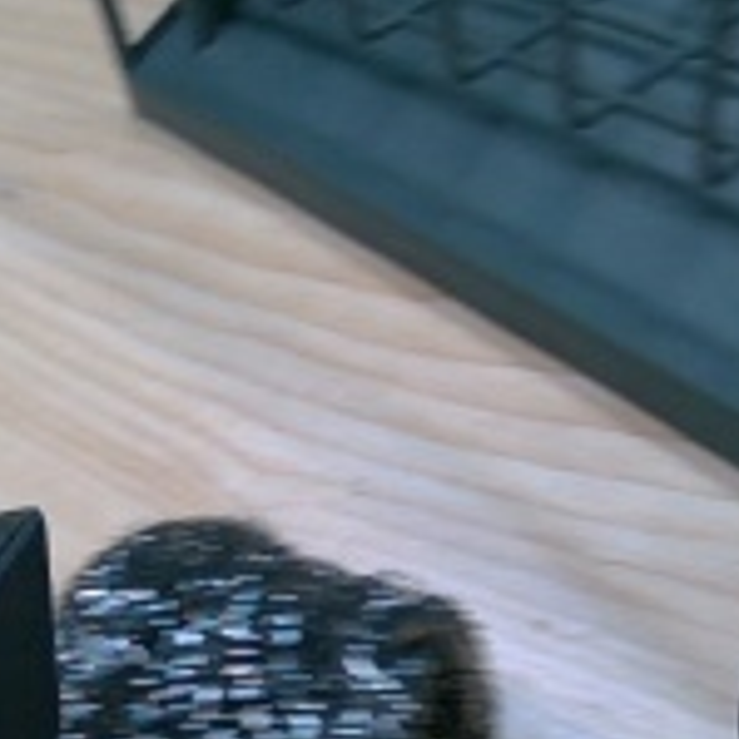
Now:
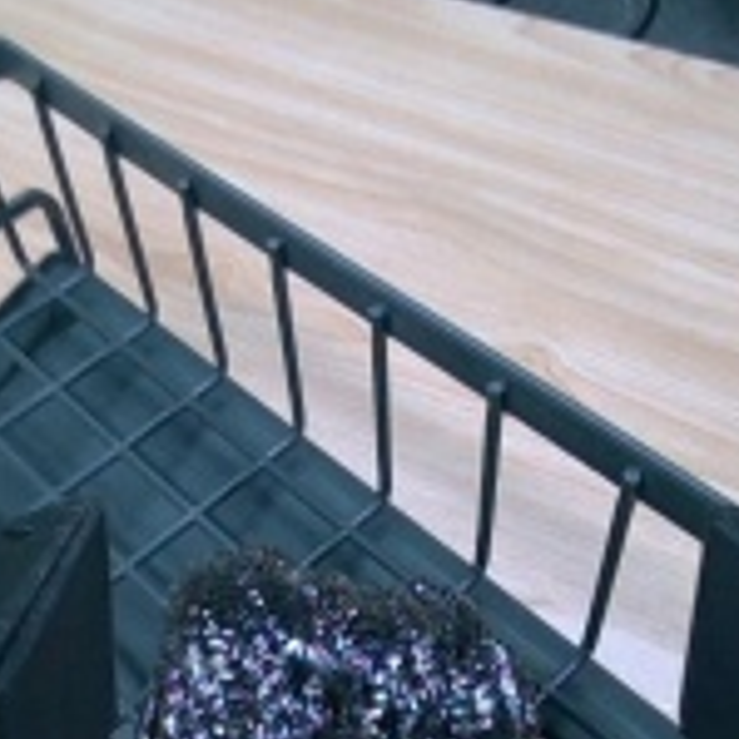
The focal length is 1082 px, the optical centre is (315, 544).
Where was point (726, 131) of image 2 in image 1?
out of view
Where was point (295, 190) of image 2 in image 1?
out of view
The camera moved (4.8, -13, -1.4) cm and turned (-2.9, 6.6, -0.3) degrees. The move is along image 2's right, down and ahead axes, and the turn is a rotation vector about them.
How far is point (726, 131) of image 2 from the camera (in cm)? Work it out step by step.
In image 1: out of view, so can't triangulate
Depth by eye: about 36.1 cm
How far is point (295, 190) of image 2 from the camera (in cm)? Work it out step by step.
In image 1: out of view, so can't triangulate
Depth by eye: about 36.3 cm
